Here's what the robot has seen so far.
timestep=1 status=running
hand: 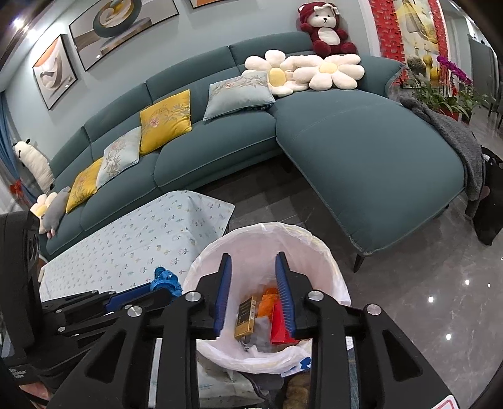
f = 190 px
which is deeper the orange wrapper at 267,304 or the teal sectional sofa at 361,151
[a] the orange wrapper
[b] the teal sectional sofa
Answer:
[b] the teal sectional sofa
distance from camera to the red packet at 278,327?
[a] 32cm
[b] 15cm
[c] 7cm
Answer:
[a] 32cm
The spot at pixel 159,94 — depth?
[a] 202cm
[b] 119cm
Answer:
[b] 119cm
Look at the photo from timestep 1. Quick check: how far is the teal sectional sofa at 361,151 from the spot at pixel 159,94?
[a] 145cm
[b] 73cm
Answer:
[a] 145cm
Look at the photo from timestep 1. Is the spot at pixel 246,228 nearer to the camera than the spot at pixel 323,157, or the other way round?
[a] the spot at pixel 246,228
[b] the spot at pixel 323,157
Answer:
[a] the spot at pixel 246,228
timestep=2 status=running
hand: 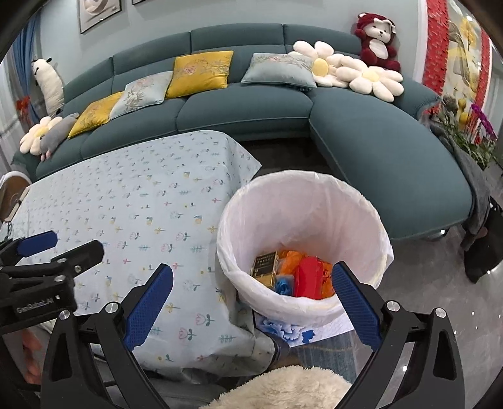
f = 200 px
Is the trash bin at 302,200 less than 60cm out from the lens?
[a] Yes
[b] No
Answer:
[a] Yes
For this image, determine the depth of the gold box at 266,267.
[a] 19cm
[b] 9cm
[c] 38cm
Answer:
[c] 38cm
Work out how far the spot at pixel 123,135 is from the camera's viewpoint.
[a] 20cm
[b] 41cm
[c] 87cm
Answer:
[c] 87cm
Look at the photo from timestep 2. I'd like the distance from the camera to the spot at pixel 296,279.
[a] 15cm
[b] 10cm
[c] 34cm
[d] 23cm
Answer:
[c] 34cm
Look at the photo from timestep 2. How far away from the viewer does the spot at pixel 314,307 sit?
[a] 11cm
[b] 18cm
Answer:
[b] 18cm
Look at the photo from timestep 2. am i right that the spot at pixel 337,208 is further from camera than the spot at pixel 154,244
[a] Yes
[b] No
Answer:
[a] Yes
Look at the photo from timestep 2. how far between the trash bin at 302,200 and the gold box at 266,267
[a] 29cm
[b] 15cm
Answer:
[b] 15cm
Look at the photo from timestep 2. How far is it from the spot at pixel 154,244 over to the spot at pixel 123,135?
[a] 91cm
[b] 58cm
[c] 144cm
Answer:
[a] 91cm
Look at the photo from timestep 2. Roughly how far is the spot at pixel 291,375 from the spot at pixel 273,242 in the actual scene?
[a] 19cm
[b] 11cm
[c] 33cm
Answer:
[c] 33cm
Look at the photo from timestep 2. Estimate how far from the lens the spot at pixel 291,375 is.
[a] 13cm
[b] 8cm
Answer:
[a] 13cm
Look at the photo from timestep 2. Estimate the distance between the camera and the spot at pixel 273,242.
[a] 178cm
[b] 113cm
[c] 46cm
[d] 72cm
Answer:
[c] 46cm
